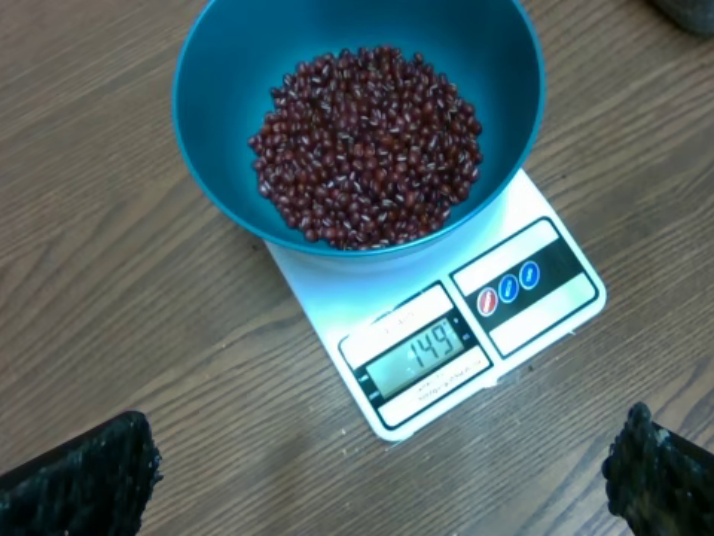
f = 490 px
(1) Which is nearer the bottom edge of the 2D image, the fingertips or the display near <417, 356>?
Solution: The fingertips.
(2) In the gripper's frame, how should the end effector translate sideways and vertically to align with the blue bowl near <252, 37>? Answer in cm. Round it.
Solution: Left 7 cm, up 7 cm.
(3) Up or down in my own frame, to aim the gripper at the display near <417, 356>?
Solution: Down.
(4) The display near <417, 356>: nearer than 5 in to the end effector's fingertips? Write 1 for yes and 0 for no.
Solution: 0
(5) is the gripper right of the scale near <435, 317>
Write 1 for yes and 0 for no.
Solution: 0
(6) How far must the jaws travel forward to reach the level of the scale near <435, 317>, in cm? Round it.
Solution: 16 cm.
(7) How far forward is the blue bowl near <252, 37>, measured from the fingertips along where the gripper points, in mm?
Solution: 210 mm.
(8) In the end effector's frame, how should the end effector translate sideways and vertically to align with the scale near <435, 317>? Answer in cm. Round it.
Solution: Right 2 cm, down 7 cm.
